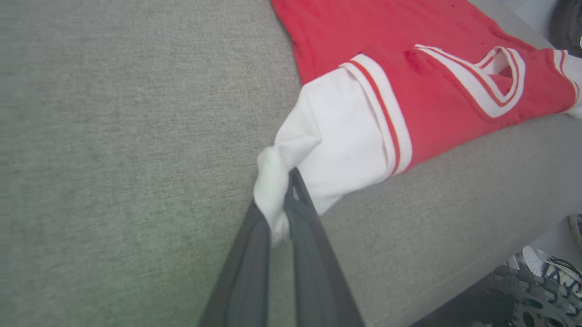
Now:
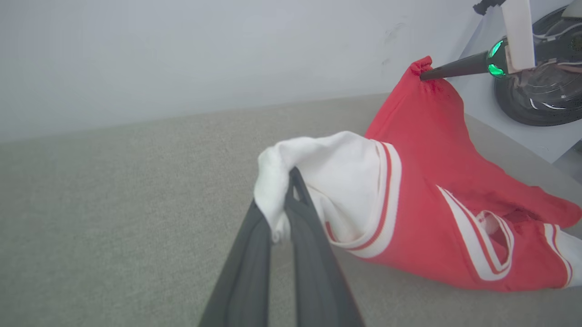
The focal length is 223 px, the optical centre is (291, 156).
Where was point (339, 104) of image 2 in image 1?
out of view
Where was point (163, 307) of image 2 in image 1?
[161, 16]
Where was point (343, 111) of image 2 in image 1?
out of view
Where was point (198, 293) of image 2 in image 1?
[199, 16]
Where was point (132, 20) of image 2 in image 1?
out of view
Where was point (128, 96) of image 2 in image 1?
out of view
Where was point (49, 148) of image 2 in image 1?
out of view
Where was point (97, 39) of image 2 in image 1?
out of view
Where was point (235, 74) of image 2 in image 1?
out of view
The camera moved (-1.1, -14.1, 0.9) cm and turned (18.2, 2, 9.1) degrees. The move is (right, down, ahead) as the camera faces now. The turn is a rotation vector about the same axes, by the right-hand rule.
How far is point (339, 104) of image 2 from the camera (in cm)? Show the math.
Same point in image 1: out of view, so can't triangulate
Depth by eye: about 46.2 cm
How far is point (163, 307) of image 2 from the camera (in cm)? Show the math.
Same point in image 1: (161, 16)
Lens distortion: too large to triangulate
Depth by eye: about 15.6 cm
